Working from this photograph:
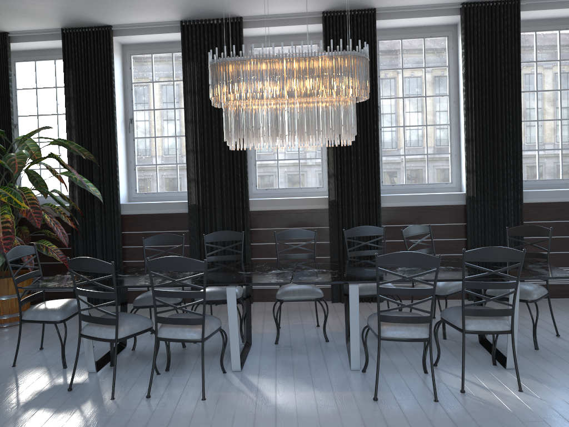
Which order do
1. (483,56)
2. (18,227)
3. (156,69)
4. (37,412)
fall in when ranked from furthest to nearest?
(156,69), (18,227), (483,56), (37,412)

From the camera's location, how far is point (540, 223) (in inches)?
216

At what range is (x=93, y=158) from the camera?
18.1 ft

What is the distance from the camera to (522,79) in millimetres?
5808

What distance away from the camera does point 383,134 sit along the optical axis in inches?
235

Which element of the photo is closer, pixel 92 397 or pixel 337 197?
pixel 92 397

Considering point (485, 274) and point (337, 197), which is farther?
point (337, 197)

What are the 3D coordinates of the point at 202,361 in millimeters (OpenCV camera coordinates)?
(-546, 1118, 3280)

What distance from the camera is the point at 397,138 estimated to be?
5.95 m

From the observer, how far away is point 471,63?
543 cm

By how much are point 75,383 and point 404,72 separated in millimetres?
4727

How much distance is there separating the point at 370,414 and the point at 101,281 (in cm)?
220

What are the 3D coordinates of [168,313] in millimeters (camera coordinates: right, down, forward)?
(-1283, 1323, 5451)

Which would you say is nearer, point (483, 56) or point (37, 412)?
point (37, 412)

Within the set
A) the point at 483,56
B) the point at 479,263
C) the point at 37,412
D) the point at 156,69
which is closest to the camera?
the point at 37,412

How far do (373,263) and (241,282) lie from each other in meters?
1.21

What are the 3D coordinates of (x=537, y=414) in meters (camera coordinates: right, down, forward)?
(1.48, 1.29, 2.89)

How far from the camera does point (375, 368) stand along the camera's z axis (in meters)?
3.67

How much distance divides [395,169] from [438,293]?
79.8 inches

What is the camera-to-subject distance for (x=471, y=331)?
10.7ft

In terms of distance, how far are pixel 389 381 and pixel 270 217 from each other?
2699mm

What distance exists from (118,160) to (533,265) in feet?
15.1

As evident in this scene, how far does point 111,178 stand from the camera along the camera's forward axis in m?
5.82
